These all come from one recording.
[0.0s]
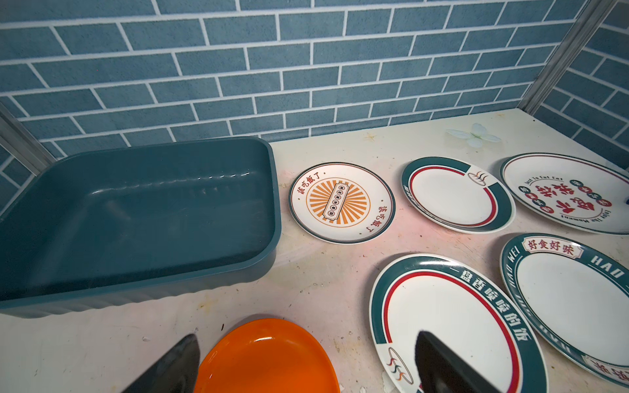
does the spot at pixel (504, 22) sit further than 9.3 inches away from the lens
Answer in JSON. {"estimate": true}
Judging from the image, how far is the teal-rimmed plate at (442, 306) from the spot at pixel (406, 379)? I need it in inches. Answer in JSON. {"estimate_in": 3.9}
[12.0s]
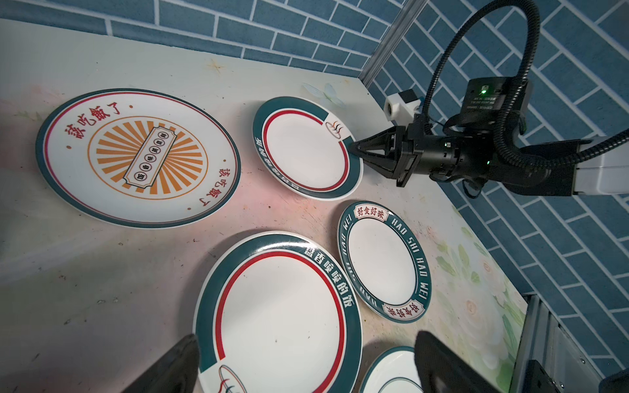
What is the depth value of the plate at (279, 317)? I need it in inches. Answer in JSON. {"estimate_in": 9.6}
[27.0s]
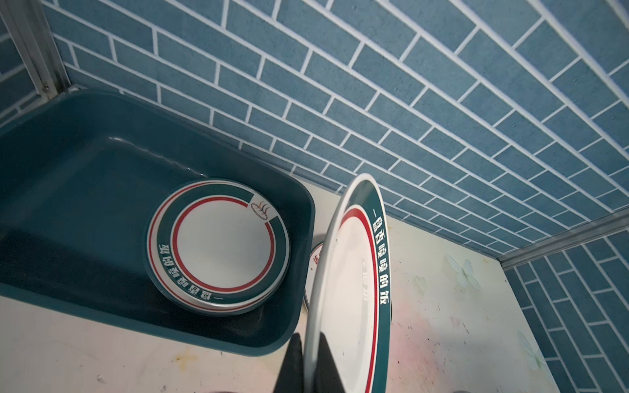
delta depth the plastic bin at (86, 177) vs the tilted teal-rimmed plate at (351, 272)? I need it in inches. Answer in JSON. {"estimate_in": 5.0}
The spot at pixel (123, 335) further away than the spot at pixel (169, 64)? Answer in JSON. {"estimate": false}
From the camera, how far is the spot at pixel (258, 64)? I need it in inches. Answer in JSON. {"estimate_in": 13.7}
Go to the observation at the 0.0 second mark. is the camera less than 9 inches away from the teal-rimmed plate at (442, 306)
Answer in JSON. {"estimate": false}
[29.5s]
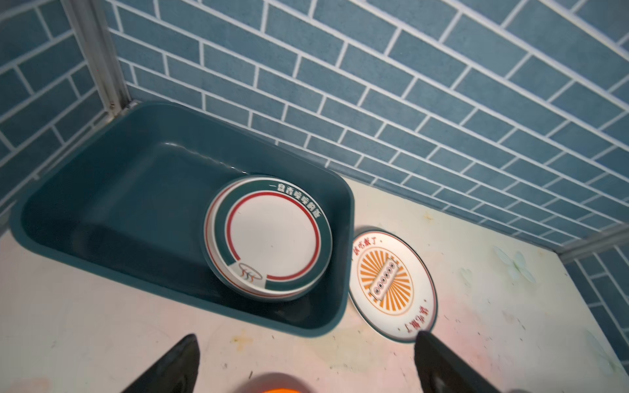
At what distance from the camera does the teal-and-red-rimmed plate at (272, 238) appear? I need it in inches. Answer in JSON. {"estimate_in": 13.0}
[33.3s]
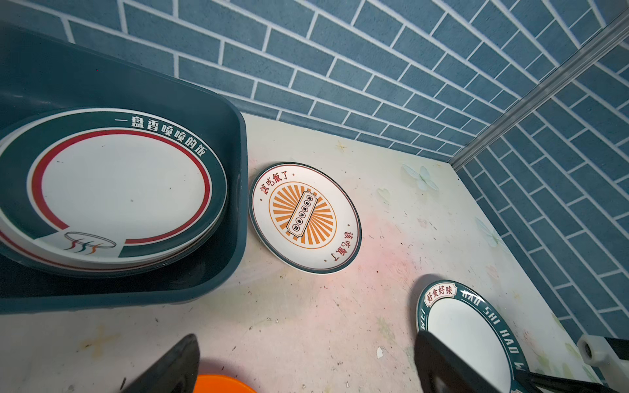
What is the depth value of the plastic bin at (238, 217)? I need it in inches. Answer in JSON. {"estimate_in": 8.3}
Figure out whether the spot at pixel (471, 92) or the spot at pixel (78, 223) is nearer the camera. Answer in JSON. {"estimate": "spot at pixel (78, 223)"}
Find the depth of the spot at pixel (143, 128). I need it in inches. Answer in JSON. {"estimate_in": 10.4}
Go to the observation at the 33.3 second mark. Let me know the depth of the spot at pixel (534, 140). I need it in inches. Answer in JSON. {"estimate_in": 23.9}
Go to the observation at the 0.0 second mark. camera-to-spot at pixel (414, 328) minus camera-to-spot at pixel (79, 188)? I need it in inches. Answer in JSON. {"estimate_in": -4.3}
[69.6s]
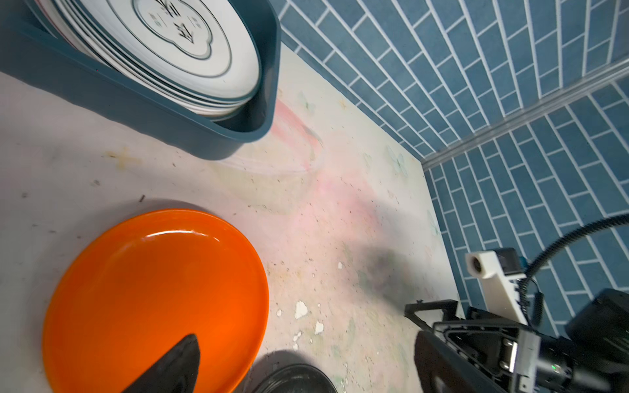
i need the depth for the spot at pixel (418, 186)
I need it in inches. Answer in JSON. {"estimate_in": 28.6}
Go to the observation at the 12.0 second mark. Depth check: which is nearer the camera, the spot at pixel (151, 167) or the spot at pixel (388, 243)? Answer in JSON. {"estimate": "spot at pixel (151, 167)"}
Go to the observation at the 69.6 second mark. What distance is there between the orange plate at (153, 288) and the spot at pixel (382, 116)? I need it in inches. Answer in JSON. {"estimate_in": 26.9}
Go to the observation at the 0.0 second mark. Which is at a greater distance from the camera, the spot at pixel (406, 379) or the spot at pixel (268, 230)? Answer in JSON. {"estimate": "spot at pixel (268, 230)"}
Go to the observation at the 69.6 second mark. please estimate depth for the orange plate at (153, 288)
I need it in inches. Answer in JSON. {"estimate_in": 6.8}
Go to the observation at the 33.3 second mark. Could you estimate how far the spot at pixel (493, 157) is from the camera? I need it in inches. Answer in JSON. {"estimate_in": 27.0}
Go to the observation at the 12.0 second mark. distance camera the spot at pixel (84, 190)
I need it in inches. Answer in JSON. {"estimate_in": 8.2}
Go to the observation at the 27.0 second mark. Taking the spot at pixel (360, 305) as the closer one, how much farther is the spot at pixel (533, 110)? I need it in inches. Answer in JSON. {"estimate_in": 7.2}
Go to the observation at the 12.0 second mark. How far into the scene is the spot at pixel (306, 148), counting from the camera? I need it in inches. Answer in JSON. {"estimate_in": 15.3}
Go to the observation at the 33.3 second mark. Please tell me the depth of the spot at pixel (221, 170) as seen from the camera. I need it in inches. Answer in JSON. {"estimate_in": 10.9}
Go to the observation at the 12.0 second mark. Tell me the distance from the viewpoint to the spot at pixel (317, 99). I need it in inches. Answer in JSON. {"estimate_in": 19.8}
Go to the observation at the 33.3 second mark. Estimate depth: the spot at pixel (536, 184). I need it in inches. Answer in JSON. {"estimate_in": 23.7}
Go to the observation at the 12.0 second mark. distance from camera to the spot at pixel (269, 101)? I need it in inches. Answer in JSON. {"estimate_in": 14.4}
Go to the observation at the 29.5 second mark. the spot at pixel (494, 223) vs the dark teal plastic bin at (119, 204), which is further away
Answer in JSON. {"estimate": "spot at pixel (494, 223)"}
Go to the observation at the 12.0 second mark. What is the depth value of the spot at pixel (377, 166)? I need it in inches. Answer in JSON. {"estimate_in": 13.8}
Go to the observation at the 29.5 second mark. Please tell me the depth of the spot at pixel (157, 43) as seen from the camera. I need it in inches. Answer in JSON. {"estimate_in": 14.2}
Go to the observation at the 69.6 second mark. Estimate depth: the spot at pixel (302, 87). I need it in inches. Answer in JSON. {"estimate_in": 16.8}
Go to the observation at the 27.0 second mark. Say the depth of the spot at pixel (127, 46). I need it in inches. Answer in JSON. {"estimate_in": 13.4}
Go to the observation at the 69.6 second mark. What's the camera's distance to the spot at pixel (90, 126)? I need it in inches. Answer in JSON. {"estimate_in": 7.3}
